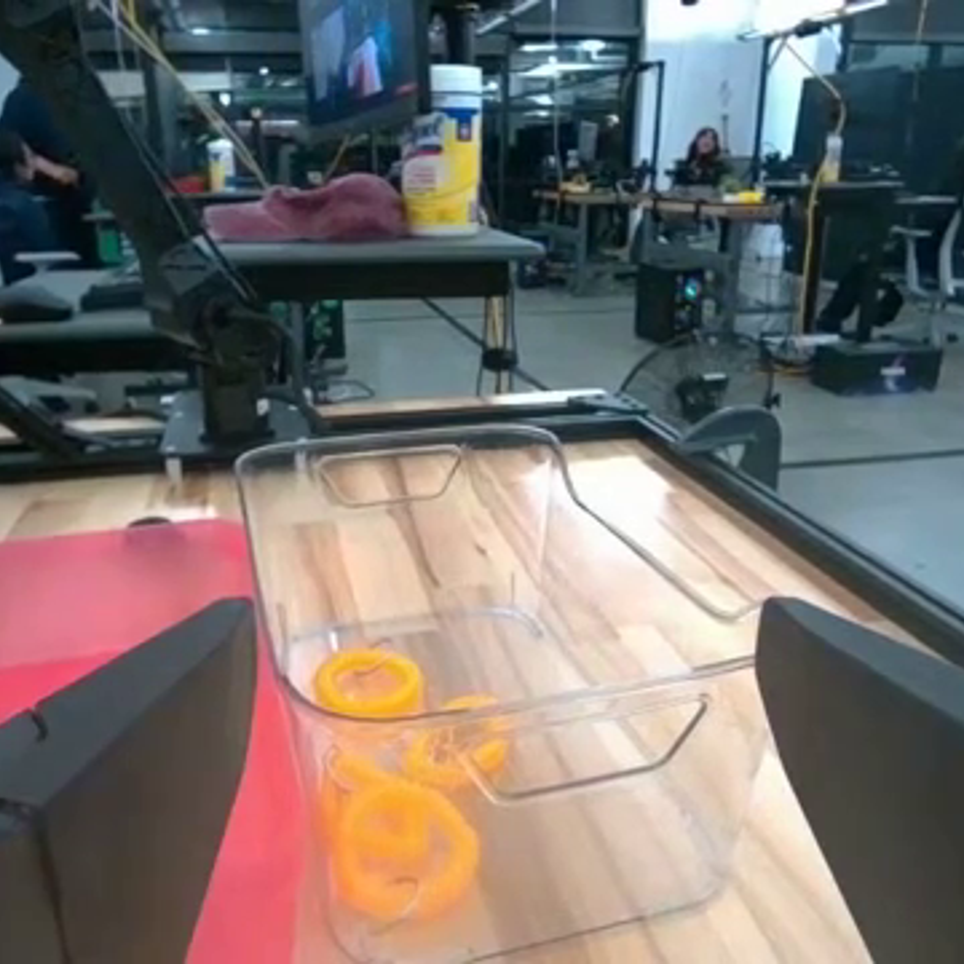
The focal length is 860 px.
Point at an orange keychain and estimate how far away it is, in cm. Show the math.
Pixel: (400, 893)
Opposite edges: (336, 851), (477, 851)
Size in the image = 477 - 336 = 141 px
Actual size ~ 4.5 cm
Distance from the camera = focal length * actual size / size in the image = 860 * 4.5 / 141 = 27.4 cm
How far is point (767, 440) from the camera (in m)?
0.729
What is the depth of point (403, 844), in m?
0.268
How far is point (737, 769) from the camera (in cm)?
28.3
